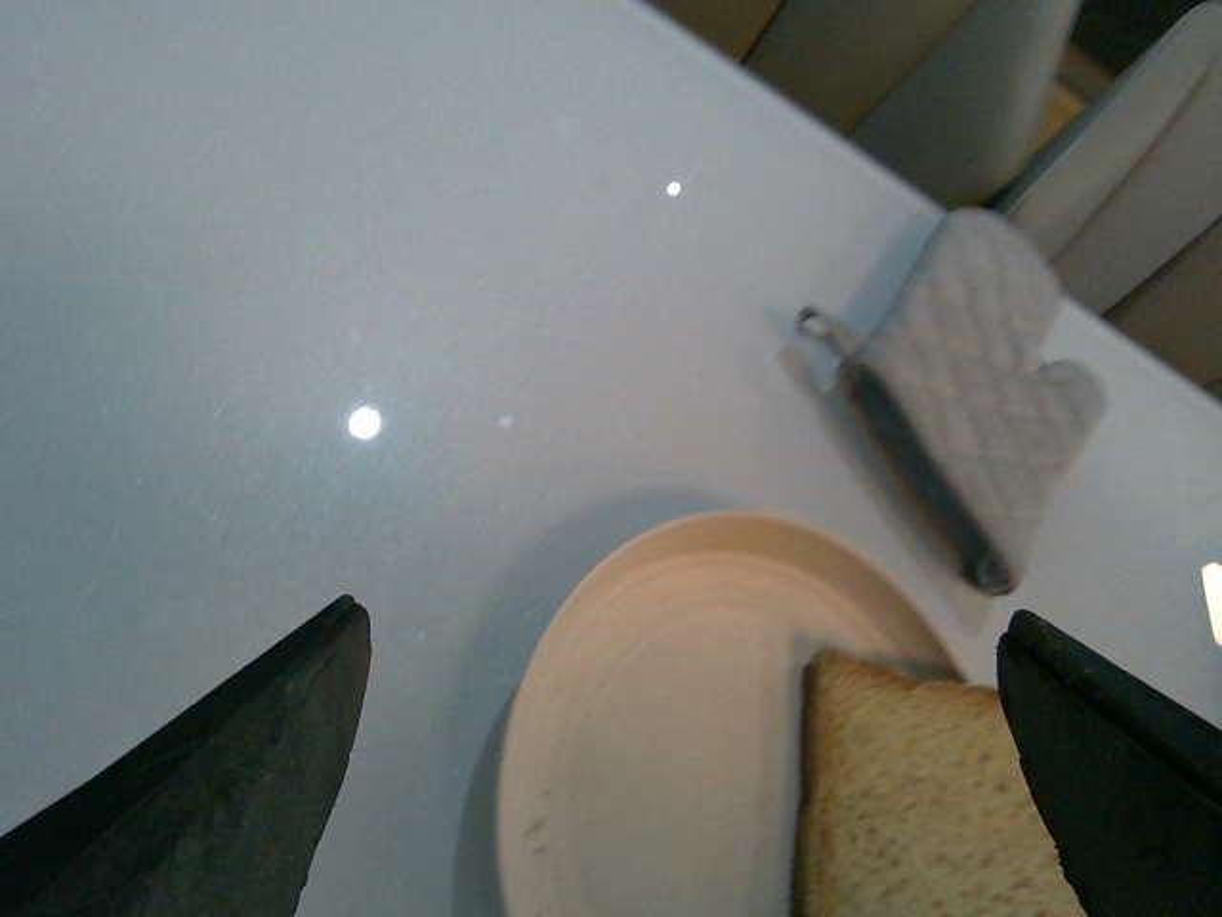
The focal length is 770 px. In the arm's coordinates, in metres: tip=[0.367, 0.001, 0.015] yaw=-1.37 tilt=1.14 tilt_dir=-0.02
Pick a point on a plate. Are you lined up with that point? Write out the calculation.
Plate: at (646, 793)
Where the gripper would land if lowered vertically: (374, 813)
Error right in the image ≈ 0.091 m
Error up in the image ≈ 0.012 m
Image right, in the arm's axes = (cos(yaw), sin(yaw)) = (cos(-1.37), sin(-1.37)) = (0.199, -0.980)
Image up, in the arm's axes = (-sin(yaw), cos(yaw)) = (0.980, 0.199)
Move = error right × image right + error up × image up = 0.091 × (0.199, -0.980) + 0.012 × (0.980, 0.199) = (0.030, -0.087) m
Target = tip + move = (0.367, 0.001) + (0.030, -0.087) = (0.397, -0.086) m
Distance to move = √(0.030² + (-0.087)²) = 0.092 m
Lined up (within 0.02 m)? 0.092 ≥ 0.02, so no
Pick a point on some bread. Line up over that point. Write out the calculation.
Bread: at (919, 822)
Where the gripper would land if lowered vertically: (374, 813)
Error right in the image ≈ 0.187 m
Error up in the image ≈ 0.005 m
Image right, in the arm's axes = (cos(yaw), sin(yaw)) = (cos(-1.37), sin(-1.37)) = (0.199, -0.980)
Image up, in the arm's axes = (-sin(yaw), cos(yaw)) = (0.980, 0.199)
Move = error right × image right + error up × image up = 0.187 × (0.199, -0.980) + 0.005 × (0.980, 0.199) = (0.042, -0.182) m
Target = tip + move = (0.367, 0.001) + (0.042, -0.182) = (0.409, -0.181) m
Distance to move = √(0.042² + (-0.182)²) = 0.187 m
Already lined up (within 0.02 m)? 0.187 ≥ 0.02, so no
